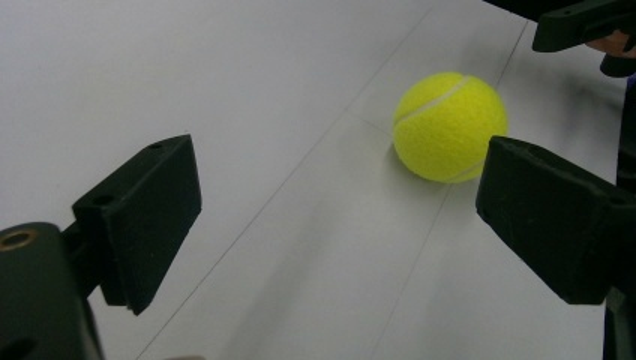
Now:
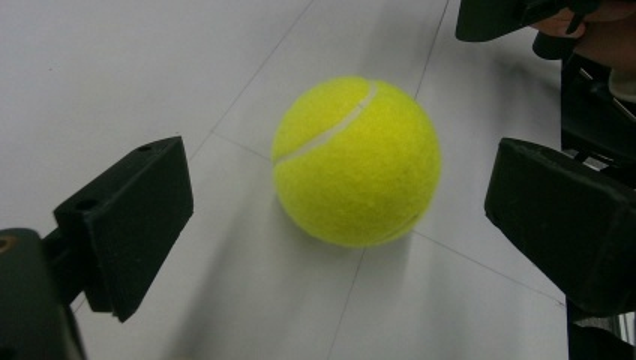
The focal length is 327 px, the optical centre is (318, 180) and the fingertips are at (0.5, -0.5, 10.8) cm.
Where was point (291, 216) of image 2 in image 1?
[401, 158]
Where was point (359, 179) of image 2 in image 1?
[455, 125]
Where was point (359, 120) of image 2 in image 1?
[457, 93]
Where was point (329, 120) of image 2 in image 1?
[438, 92]
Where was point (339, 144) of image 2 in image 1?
[444, 105]
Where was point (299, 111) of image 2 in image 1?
[417, 89]
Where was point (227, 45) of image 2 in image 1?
[352, 58]
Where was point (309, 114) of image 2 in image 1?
[424, 90]
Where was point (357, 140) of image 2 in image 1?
[456, 103]
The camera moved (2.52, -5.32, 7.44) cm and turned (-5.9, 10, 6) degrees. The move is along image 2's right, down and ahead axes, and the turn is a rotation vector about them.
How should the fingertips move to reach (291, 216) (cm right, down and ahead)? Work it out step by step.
In image 1: (401, 158)
Lens distortion: small
Corrected for the turn = (401, 158) rotated by (5.9, -10, -6) degrees = (339, 119)
Shift in y = 119 - 216 = -97 px
Pixels from centre = 119 - 180 = -61 px
Depth = (focal length * move down - pixels from centre * move ahead) / shift = (327 * (-5.32) - (-61) * 7.44) / (-97) = (-1739.64 - (-453.84)) / (-97) = -1285.8 / (-97) = 13.3 cm
Right of the camera = (x - centre x) * depth / focal length = (291 - 318) * 13.3 / 327 = -1.1 cm
Down from the camera = (y - centre y) * depth / focal length = (216 - 180) * 13.3 / 327 = 1.5 cm
From the fingertips = (right, down, depth) - fingertips = (-1.1, 1.5, 13.3) - (0.5, -0.5, 10.8) = (-1.6, 2.0, 2.5) cm
Between the fingers? no
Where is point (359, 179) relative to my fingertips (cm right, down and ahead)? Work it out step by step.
In image 1: (455, 125)
Lens distortion: small
Corrected for the turn = (455, 125) rotated by (5.9, -10, -6) degrees = (386, 83)
Shift in y = 83 - 179 = -96 px
Pixels from centre = 83 - 180 = -97 px
Depth = (focal length * move down - pixels from centre * move ahead) / shift = (327 * (-5.32) - (-97) * 7.44) / (-96) = (-1739.64 - (-721.68)) / (-96) = -1017.96 / (-96) = 10.6 cm
Right of the camera = (x - centre x) * depth / focal length = (359 - 318) * 10.6 / 327 = 1.3 cm
Down from the camera = (y - centre y) * depth / focal length = (179 - 180) * 10.6 / 327 = 0.0 cm
From the fingertips = (right, down, depth) - fingertips = (1.3, 0.0, 10.6) - (0.5, -0.5, 10.8) = (0.8, 0.5, -0.2) cm
Between the fingers? yes
